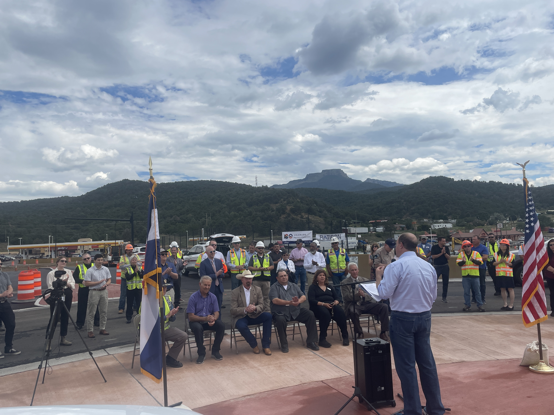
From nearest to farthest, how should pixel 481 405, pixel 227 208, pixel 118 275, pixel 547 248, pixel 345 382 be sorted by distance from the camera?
pixel 481 405 → pixel 345 382 → pixel 547 248 → pixel 118 275 → pixel 227 208

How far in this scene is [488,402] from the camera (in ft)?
14.6

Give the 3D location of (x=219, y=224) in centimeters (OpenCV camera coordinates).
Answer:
(-940, 279, 6222)

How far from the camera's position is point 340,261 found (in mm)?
11719

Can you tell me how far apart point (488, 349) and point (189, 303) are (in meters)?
5.25

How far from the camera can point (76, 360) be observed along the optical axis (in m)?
6.53

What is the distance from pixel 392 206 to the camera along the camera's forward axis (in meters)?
72.1

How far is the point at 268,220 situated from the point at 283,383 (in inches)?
2108

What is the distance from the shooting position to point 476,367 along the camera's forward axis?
223 inches

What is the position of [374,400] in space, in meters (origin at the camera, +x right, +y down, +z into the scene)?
(1.12, 2.22, 4.35)

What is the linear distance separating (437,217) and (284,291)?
6473cm

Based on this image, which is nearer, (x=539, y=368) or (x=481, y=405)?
(x=481, y=405)

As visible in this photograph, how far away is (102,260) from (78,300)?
1.09m

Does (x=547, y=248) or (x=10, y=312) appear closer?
(x=10, y=312)

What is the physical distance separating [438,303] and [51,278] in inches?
397

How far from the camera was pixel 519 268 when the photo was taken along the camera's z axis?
518 inches

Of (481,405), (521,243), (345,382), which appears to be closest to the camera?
(481,405)

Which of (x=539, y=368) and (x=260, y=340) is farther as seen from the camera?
(x=260, y=340)

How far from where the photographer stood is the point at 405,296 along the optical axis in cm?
392

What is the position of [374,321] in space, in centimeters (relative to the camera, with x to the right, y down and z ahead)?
(205, 240, 798)

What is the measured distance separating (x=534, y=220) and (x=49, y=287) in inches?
352

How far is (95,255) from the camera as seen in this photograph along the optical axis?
23.6 feet

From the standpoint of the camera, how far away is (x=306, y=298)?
1008 cm
